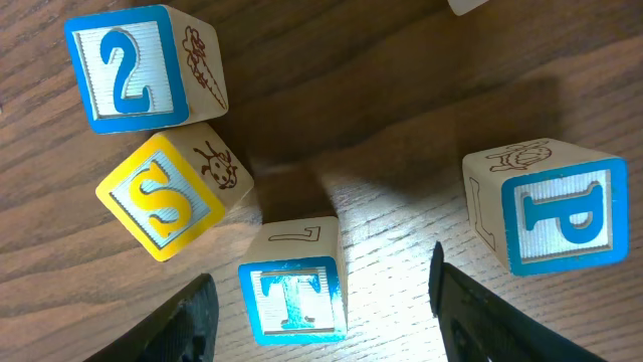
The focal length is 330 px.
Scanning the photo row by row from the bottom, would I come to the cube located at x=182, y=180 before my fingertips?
No
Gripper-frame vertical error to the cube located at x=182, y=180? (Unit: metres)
Up by 0.032 metres
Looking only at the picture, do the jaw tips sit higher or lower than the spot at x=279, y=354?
Higher
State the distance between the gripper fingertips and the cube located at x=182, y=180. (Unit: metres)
0.052 metres
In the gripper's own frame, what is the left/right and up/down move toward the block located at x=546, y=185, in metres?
Right by 0.060 metres, up by 0.035 metres
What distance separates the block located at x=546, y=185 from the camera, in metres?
0.084 metres
